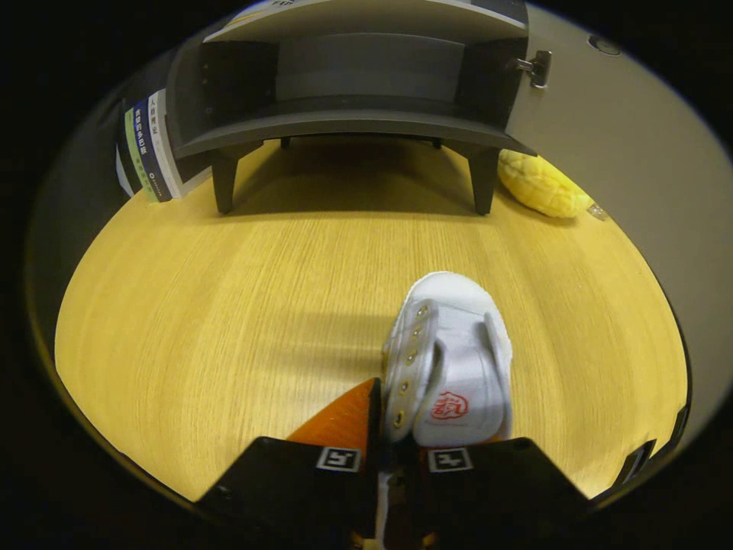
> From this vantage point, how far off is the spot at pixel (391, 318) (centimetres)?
About 16.7 cm
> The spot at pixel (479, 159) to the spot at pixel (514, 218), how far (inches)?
About 3.8 in
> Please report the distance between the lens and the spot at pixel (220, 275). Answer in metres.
About 0.190 m
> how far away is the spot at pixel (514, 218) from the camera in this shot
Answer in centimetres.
About 25.0 cm
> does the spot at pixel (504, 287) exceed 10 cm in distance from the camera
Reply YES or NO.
YES
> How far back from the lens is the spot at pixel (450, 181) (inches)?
About 11.4 in
